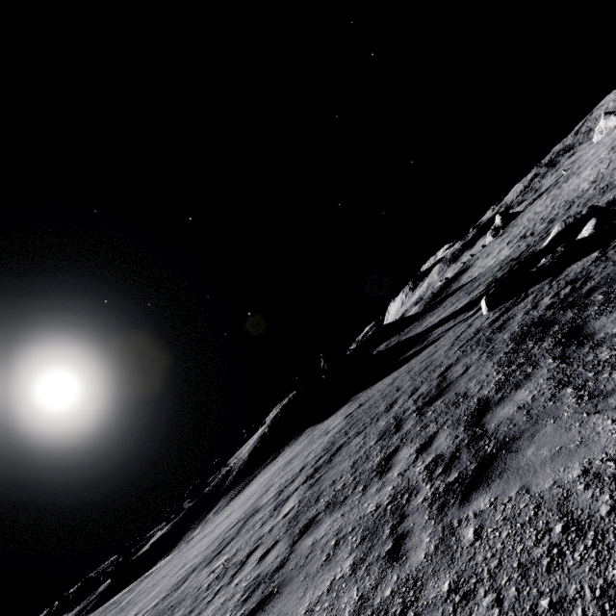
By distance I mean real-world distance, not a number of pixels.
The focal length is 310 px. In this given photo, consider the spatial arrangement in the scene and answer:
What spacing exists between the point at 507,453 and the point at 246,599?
16.3ft

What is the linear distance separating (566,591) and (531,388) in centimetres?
333

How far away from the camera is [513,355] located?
6613 millimetres

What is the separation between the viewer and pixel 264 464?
20.1 metres

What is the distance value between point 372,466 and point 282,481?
6633 millimetres

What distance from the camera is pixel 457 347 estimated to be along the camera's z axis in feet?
36.1

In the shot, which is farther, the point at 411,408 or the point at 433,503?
the point at 411,408

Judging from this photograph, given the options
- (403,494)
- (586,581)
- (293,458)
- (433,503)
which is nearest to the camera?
(586,581)

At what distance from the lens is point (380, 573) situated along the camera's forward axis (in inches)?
139

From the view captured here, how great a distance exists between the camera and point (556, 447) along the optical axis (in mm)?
3344

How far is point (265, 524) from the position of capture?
8578mm

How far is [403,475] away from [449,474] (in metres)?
1.15

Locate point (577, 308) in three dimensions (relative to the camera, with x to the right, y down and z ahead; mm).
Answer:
(5705, 10, 6508)

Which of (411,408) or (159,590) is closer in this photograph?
(411,408)

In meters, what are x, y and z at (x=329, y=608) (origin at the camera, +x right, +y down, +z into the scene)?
(0.25, 3.51, 3.59)

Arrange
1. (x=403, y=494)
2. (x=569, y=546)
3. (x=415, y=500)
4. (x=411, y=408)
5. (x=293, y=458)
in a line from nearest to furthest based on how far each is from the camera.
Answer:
(x=569, y=546) → (x=415, y=500) → (x=403, y=494) → (x=411, y=408) → (x=293, y=458)

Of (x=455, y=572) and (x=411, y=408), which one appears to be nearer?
(x=455, y=572)

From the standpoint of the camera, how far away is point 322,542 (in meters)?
5.18

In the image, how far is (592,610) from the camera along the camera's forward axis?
190 cm

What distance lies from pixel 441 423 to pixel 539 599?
4.06 meters

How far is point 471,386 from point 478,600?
4866 millimetres

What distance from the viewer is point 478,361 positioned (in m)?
7.92

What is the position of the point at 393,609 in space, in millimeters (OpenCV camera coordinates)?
(816, 2889, 2949)
